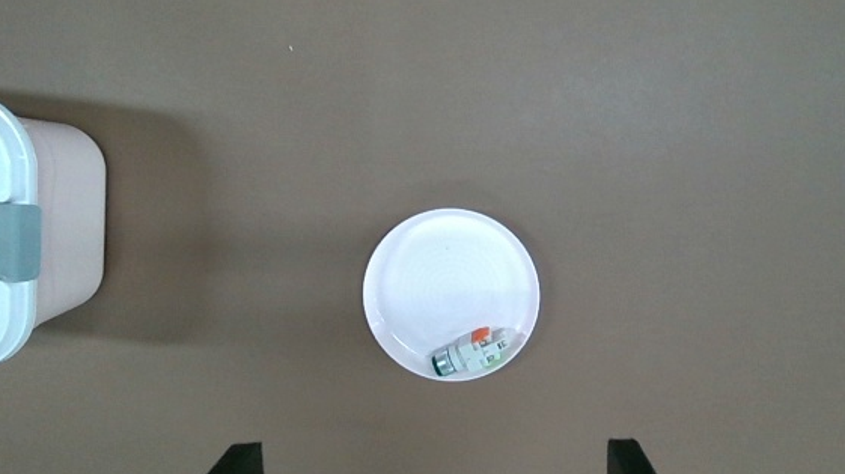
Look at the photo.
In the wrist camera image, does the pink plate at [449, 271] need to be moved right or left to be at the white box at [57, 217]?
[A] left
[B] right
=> A
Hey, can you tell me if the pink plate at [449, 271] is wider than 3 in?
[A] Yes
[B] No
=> A
